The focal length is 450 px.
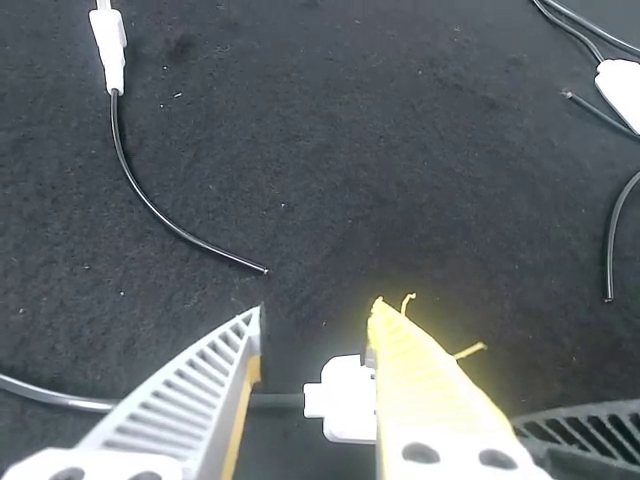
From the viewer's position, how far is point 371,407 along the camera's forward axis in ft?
0.532

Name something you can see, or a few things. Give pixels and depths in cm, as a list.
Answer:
- white plug (340, 401): 16.5 cm

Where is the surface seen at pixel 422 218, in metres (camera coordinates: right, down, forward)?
(0.056, -0.007, 0.224)

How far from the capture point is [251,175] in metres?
0.219

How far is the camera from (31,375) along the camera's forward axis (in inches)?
6.46

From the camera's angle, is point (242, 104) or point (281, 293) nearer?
point (281, 293)

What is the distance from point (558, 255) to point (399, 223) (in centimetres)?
8.2

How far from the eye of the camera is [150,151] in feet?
0.706

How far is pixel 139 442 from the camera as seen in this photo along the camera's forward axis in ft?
0.249

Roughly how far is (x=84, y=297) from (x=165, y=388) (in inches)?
4.30

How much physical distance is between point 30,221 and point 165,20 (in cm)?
13.6

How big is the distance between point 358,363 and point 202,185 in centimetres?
10.6

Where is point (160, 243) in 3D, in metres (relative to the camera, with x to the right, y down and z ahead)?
(-0.063, 0.004, 0.195)

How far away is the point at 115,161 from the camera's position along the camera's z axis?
209 mm

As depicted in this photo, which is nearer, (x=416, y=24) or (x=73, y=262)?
(x=73, y=262)

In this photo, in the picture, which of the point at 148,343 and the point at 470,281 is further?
the point at 470,281

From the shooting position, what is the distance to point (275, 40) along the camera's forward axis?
26.3 centimetres

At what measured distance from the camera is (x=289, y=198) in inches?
8.50
